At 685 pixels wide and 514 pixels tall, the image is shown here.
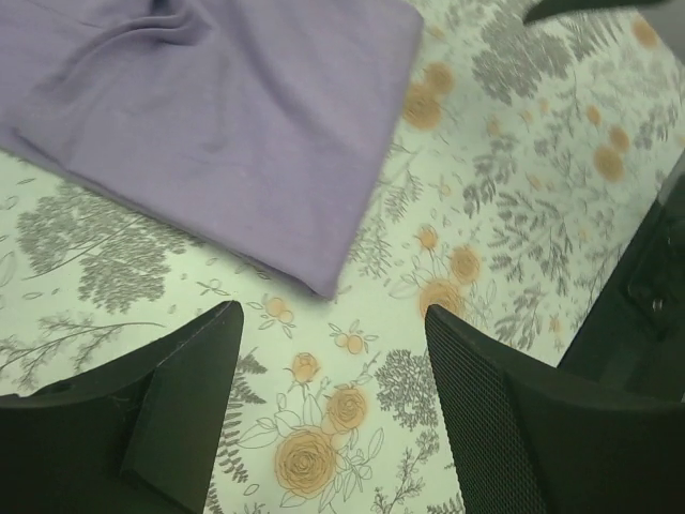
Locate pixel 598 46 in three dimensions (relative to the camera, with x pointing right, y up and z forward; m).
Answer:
(0.299, 0.242, 0.468)

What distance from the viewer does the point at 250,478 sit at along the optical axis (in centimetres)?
24.8

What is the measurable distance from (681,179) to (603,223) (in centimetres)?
14.1

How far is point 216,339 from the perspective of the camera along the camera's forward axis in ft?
0.40

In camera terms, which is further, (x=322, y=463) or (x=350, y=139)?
(x=350, y=139)

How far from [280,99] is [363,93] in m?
0.07

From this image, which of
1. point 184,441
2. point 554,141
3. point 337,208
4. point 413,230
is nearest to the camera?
point 184,441

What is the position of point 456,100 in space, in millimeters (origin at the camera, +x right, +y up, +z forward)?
(110, 145, 376)

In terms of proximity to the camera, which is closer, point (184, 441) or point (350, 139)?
point (184, 441)

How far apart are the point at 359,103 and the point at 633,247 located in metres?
0.31

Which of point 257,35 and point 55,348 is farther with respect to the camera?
point 257,35

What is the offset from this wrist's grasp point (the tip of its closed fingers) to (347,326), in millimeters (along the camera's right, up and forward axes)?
(10, -27, 142)

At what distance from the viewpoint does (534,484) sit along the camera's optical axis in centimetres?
6.8

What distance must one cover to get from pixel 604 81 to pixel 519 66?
0.12m

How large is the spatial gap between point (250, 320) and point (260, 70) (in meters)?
0.19

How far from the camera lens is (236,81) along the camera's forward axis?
30.7 centimetres

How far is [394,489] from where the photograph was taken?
0.901 ft

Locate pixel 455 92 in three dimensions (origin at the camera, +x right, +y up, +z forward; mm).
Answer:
(110, 152, 377)

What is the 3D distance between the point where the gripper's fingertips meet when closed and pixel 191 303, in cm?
14.2

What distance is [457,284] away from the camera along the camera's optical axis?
12.96 inches

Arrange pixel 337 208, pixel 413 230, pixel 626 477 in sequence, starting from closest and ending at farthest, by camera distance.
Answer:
pixel 626 477 → pixel 337 208 → pixel 413 230

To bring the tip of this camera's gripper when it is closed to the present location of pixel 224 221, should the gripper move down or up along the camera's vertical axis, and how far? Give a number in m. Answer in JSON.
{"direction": "up", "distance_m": 0.044}

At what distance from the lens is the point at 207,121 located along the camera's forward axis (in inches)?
11.49

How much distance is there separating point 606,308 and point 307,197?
0.29 meters

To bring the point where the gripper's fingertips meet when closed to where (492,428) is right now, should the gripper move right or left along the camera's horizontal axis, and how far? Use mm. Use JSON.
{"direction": "right", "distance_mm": 34}

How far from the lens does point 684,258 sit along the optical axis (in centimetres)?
41.2

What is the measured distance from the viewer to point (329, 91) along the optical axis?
1.058 ft
